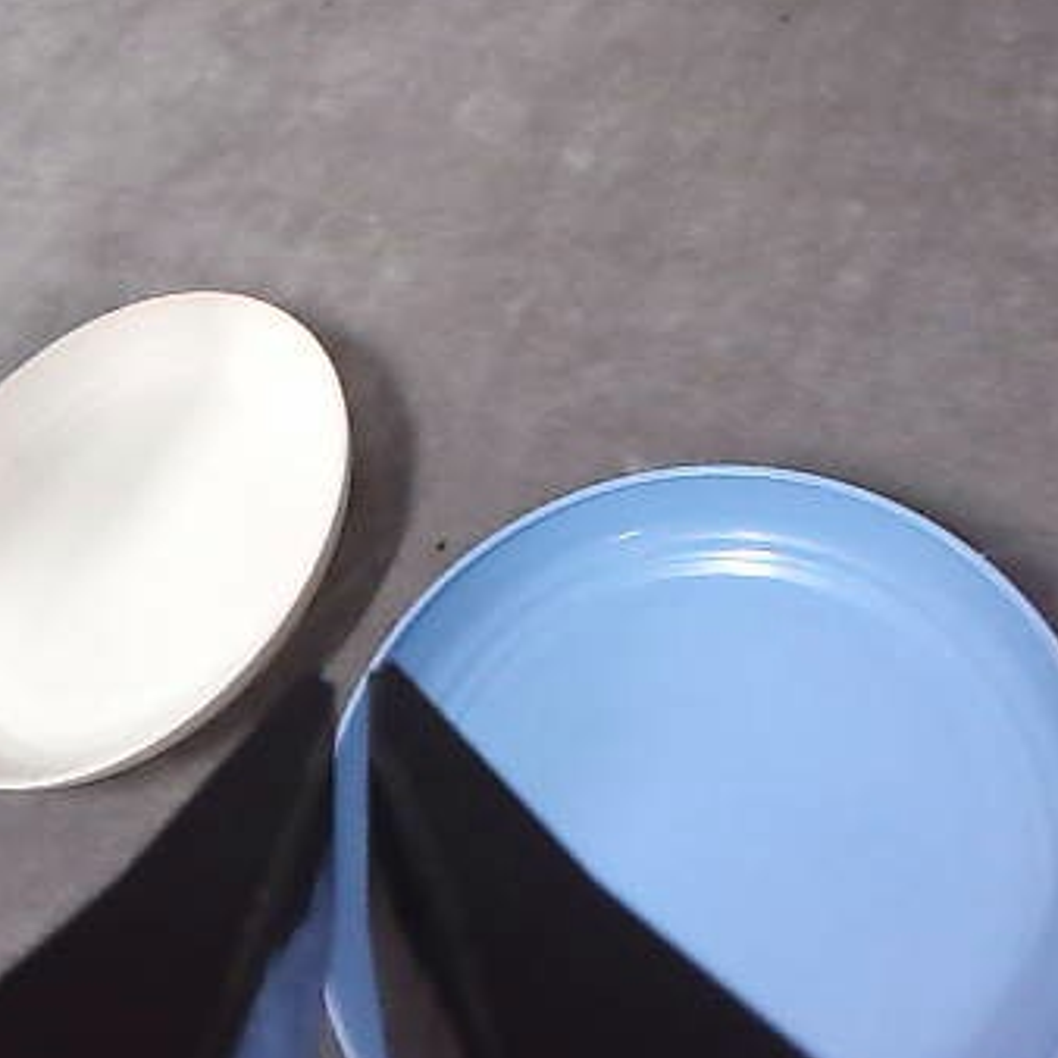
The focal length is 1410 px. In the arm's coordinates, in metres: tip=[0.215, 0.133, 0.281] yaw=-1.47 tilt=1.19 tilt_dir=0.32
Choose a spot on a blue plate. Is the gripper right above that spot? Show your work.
Blue plate: at (796, 724)
Where the gripper would land: below the image
Gap right in the image ≈ -0.002 m
Gap up in the image ≈ 0.127 m
Image right, in the arm's axes = (cos(yaw), sin(yaw)) = (cos(-1.47), sin(-1.47)) = (0.101, -0.995)
Image up, in the arm's axes = (-sin(yaw), cos(yaw)) = (0.995, 0.101)
Move = gap right × image right + gap up × image up = -0.002 × (0.101, -0.995) + 0.127 × (0.995, 0.101) = (0.126, 0.015) m
New position = tip + move = (0.215, 0.133) + (0.126, 0.015) = (0.341, 0.148) m
Distance to move = √(0.126² + 0.015²) = 0.127 m
Lined up (within 0.02 m)? 0.127 ≥ 0.02, so no
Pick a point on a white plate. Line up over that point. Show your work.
White plate: at (114, 539)
Where the gripper would land: below the image
Gap right in the image ≈ -0.223 m
Gap up in the image ≈ 0.253 m
Image right, in the arm's axes = (cos(yaw), sin(yaw)) = (cos(-1.47), sin(-1.47)) = (0.101, -0.995)
Image up, in the arm's axes = (-sin(yaw), cos(yaw)) = (0.995, 0.101)
Move = gap right × image right + gap up × image up = -0.223 × (0.101, -0.995) + 0.253 × (0.995, 0.101) = (0.229, 0.247) m
New position = tip + move = (0.215, 0.133) + (0.229, 0.247) = (0.444, 0.380) m
Distance to move = √(0.229² + 0.247²) = 0.337 m
Lined up to begin with (within 0.02 m)? 0.337 ≥ 0.02, so no
